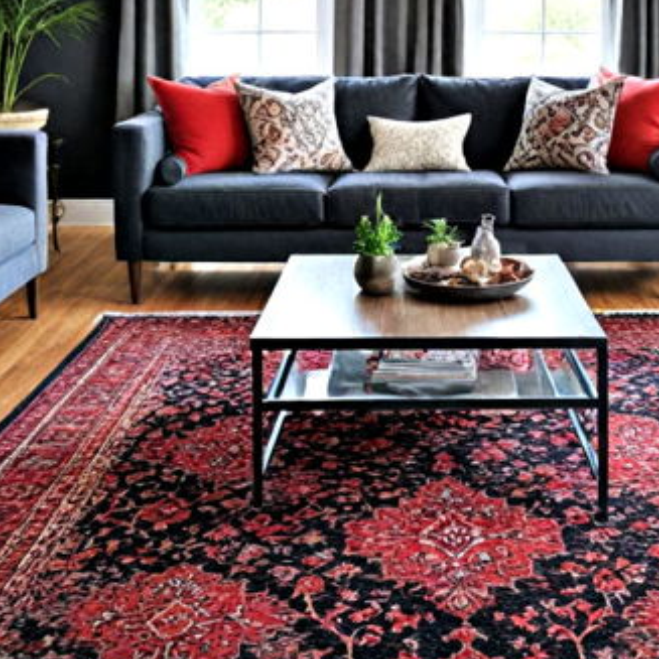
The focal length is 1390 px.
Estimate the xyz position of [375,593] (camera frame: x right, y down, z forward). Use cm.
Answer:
(10, 54, 291)

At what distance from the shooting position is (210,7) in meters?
7.32

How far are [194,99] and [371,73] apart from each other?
1279mm

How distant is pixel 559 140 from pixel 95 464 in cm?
300

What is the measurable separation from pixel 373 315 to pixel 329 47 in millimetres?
3927

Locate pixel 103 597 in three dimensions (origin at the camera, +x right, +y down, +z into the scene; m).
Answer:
(-0.45, 0.54, 2.94)

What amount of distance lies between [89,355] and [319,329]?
1700 mm

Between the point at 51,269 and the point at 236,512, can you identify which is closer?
the point at 236,512

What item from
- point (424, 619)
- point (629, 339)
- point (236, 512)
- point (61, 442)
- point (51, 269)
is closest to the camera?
point (424, 619)

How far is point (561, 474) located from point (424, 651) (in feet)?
3.46

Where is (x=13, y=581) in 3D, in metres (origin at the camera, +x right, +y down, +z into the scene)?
(-0.66, 0.52, 3.03)

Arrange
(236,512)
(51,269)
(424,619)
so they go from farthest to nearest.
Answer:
(51,269), (236,512), (424,619)

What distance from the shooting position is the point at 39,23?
6992 millimetres

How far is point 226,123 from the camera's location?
20.3 feet

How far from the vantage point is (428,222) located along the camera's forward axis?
5674 mm

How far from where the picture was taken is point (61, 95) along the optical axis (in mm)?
7426

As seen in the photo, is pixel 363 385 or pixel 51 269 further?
pixel 51 269

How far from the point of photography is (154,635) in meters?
2.75

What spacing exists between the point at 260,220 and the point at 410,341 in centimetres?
250

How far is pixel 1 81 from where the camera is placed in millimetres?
7098

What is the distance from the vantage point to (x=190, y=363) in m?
4.83

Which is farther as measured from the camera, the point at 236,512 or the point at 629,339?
the point at 629,339

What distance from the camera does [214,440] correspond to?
3961mm
